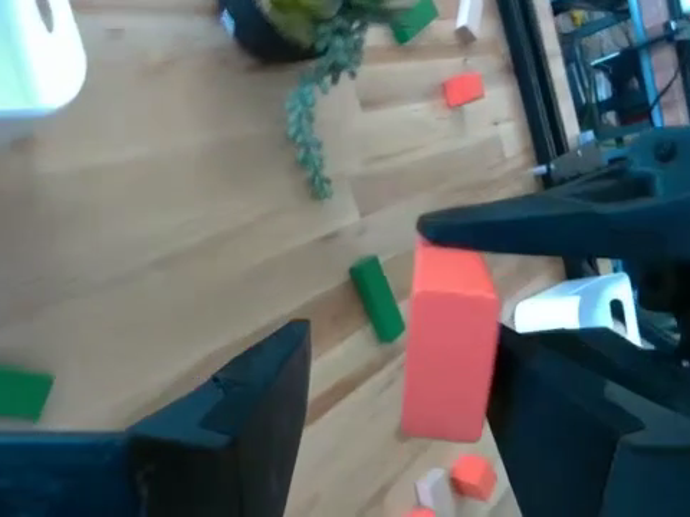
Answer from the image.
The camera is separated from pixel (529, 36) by 65 cm.
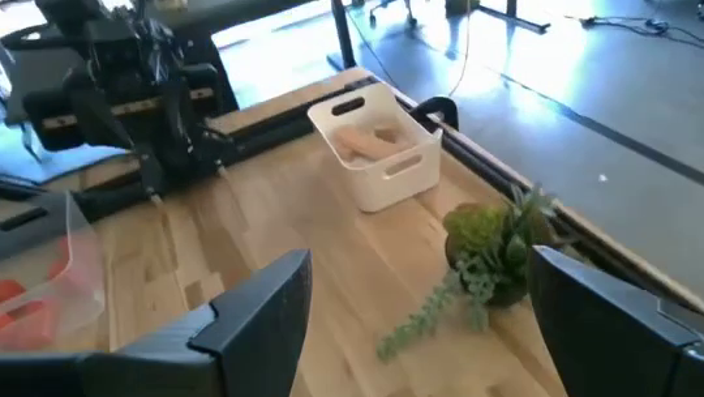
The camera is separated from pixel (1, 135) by 304 cm.
